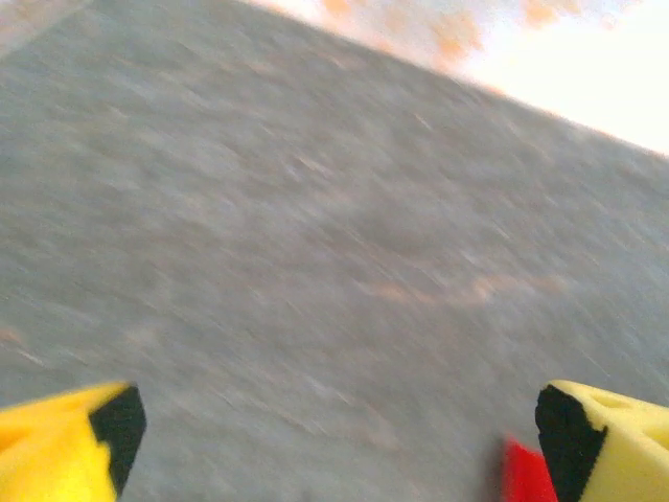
Give me the range from the camera to point 280,113. Measure in millimetres.
about 385 millimeters
Tell me how far it is between point 339,112 and point 118,270. Measure in millimetres.
about 250 millimeters
Compute the norm of the vector from point 170,48 to point 530,428. Measure in millimetres.
about 451 millimeters
Which one is more distant from the lens: point 170,48 or point 118,270?
point 170,48
